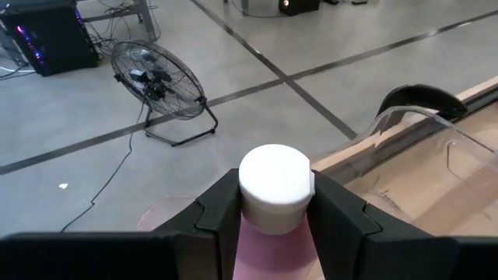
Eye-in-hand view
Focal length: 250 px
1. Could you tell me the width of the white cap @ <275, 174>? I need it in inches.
I'd say 0.9 in.
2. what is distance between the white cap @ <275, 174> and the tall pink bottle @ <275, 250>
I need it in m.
Roughly 0.030 m.
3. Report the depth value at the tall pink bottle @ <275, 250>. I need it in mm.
93 mm from the camera.
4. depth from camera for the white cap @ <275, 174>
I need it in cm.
8.6 cm or so.
